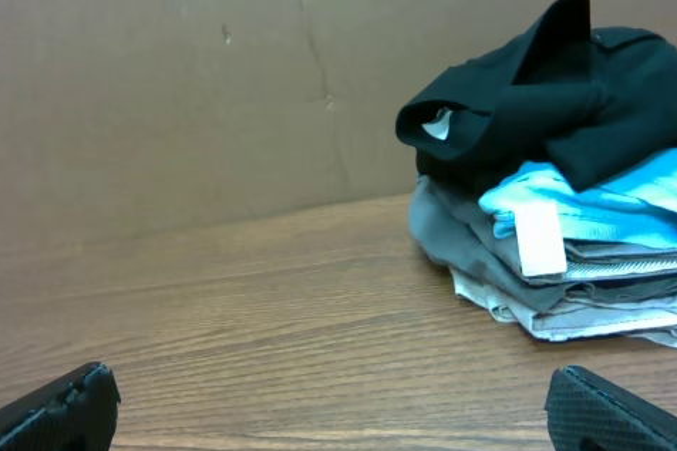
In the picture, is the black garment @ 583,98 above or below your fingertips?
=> Above.
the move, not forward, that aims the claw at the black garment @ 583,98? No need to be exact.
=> 0.17 metres right; 0.02 metres up.
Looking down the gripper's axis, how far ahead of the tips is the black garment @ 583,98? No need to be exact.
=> Around 0.25 metres.
